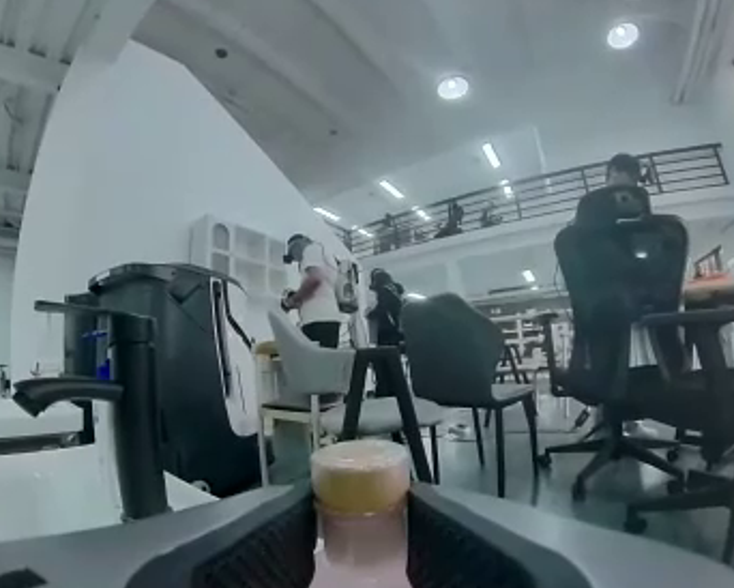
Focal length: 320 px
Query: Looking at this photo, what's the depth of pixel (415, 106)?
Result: 618 cm
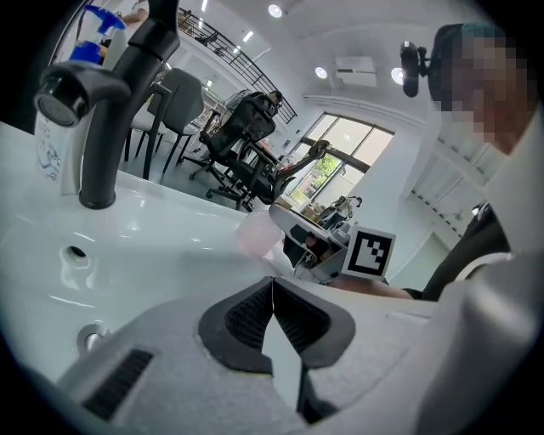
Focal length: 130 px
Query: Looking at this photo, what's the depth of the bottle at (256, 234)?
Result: 22 cm
